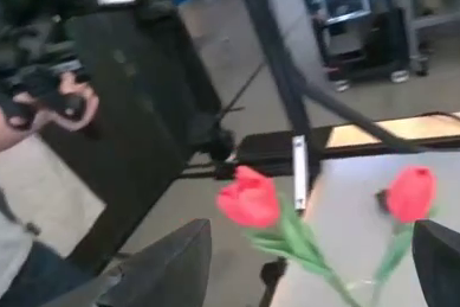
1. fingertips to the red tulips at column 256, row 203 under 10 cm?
no
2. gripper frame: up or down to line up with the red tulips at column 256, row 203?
down
